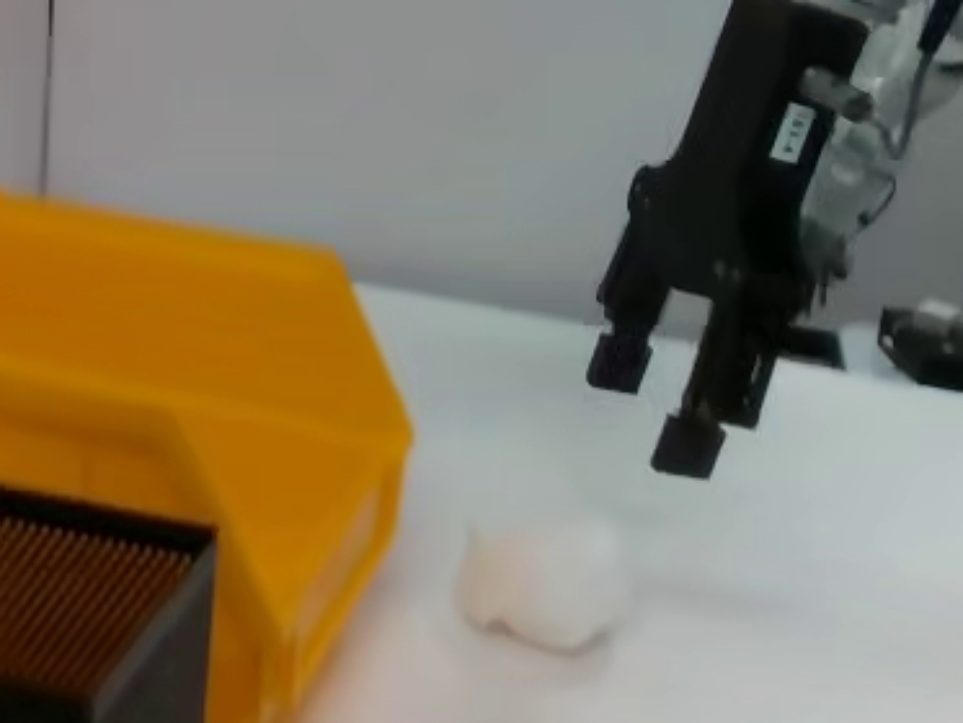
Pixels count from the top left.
In reality, the paper ball is 2.4 in wide.
The paper ball lies at roughly 20.8 in from the camera.
